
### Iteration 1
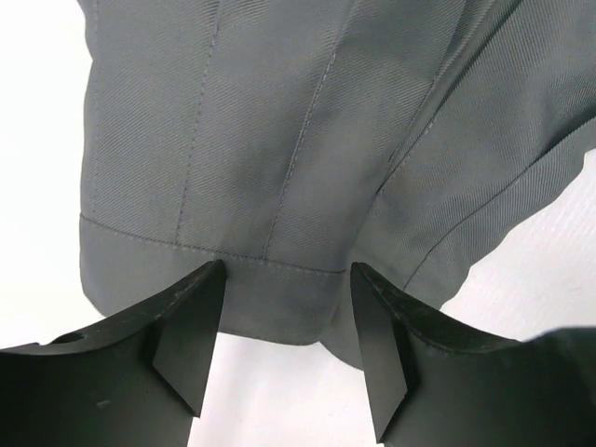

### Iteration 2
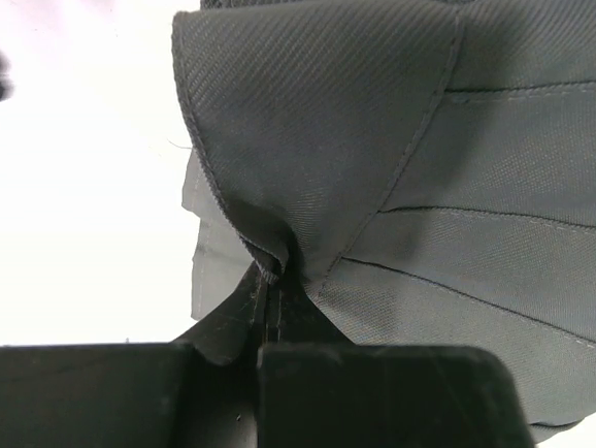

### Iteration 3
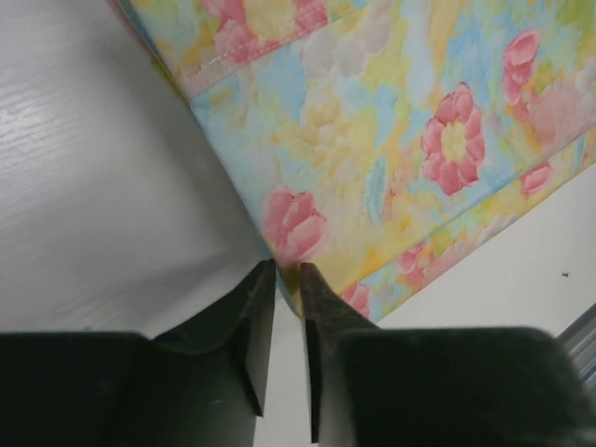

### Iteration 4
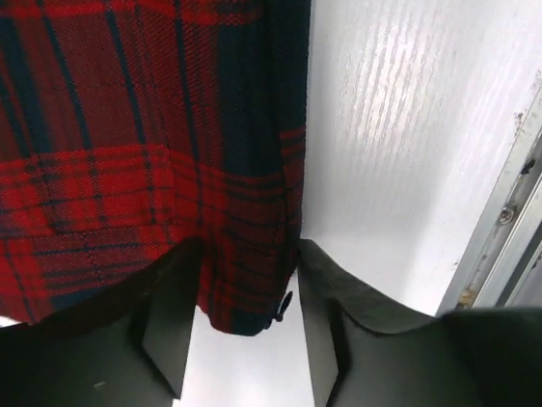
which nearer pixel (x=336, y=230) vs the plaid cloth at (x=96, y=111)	The plaid cloth at (x=96, y=111)
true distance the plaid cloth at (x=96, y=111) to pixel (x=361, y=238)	112 millimeters
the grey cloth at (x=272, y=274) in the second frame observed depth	121 millimeters
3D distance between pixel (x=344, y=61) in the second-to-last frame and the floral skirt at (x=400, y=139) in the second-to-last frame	42 millimeters
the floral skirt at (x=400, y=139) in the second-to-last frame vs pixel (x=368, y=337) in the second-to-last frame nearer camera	Pixel (x=368, y=337) in the second-to-last frame
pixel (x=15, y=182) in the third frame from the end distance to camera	306 millimeters
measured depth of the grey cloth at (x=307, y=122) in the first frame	129 millimeters
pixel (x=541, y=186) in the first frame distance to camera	163 millimeters
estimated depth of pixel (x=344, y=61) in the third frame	133 millimeters
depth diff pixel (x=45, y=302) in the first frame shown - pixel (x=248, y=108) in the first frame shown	129 millimeters
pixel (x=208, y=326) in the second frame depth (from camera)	85 millimeters
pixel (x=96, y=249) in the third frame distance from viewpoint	136 millimeters
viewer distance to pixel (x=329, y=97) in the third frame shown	133 millimeters
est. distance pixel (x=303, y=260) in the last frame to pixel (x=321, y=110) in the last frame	52 millimeters
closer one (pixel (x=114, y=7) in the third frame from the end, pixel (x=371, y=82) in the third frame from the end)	Pixel (x=371, y=82) in the third frame from the end
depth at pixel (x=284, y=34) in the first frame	118 millimeters
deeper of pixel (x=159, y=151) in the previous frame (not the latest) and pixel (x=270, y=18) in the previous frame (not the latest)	Pixel (x=159, y=151) in the previous frame (not the latest)
